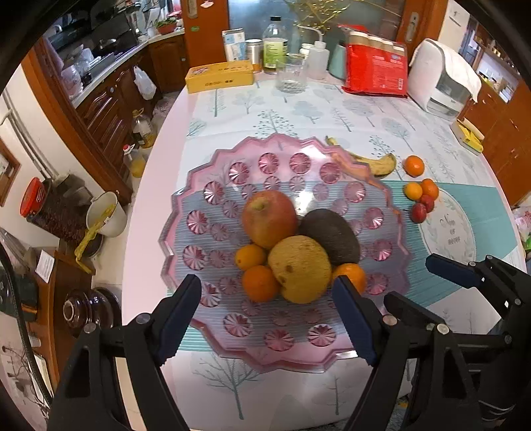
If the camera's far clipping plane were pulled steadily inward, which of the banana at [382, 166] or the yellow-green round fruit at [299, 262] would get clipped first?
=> the banana
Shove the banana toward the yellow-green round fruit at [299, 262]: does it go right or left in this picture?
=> left
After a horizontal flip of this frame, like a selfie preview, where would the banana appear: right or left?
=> left
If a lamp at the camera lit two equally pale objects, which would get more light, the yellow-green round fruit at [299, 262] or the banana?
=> the yellow-green round fruit
